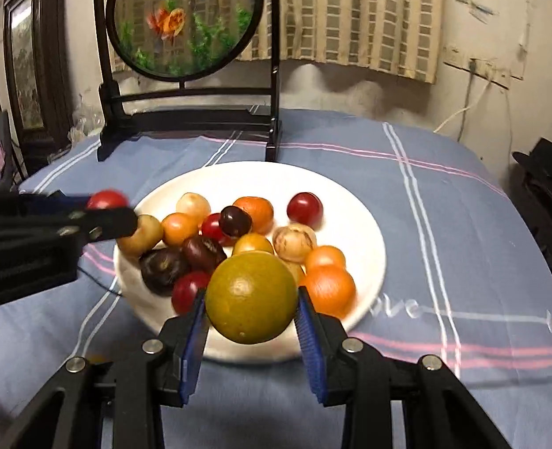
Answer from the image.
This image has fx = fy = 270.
Between the yellow-green round fruit seen at (252, 298) and point (163, 161), what's the distance? (in millimeters) Number only.
383

Work out how far the yellow-green round fruit seen at (252, 298) is from the camera's viewpoint. (in millimeters) Number only.
98

How far off is point (93, 223) from whoever took this picture? (in millimeters) Number only.
107

Tell me the distance from the viewpoint to point (441, 308). (in millimeters) Number only.
208

How far away from the viewer does point (61, 68) sit? (in millimeters) Number only.
976

